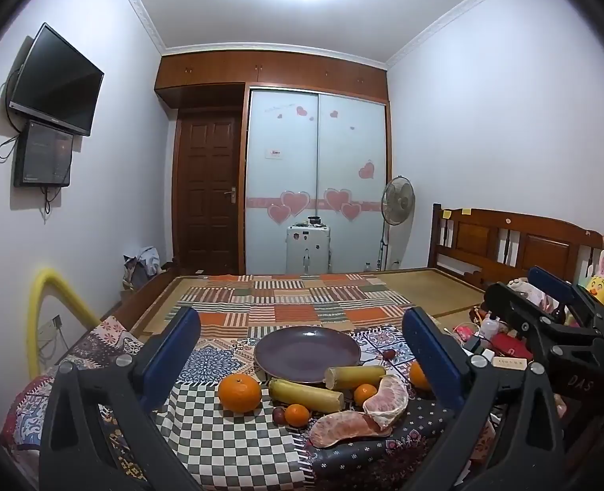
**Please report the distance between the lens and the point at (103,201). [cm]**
Roughly 128.8 centimetres

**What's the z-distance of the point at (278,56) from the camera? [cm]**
Roughly 196.9 centimetres

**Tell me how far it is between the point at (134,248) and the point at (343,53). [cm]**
Roughly 292.7 centimetres

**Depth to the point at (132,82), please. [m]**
Roughly 1.342 metres

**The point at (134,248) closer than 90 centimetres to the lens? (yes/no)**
No

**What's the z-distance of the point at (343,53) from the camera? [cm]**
Roughly 204.5 centimetres

